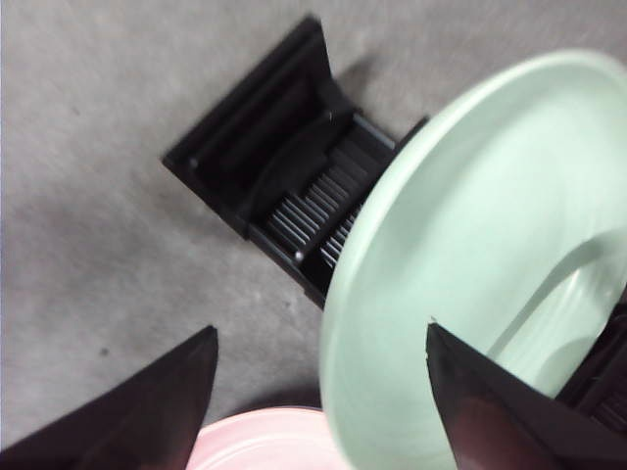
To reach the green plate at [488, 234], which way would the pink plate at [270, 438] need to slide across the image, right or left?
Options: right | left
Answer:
right
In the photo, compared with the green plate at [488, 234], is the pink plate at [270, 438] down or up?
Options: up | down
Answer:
down
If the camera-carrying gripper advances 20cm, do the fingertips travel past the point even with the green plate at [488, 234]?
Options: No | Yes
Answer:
Yes
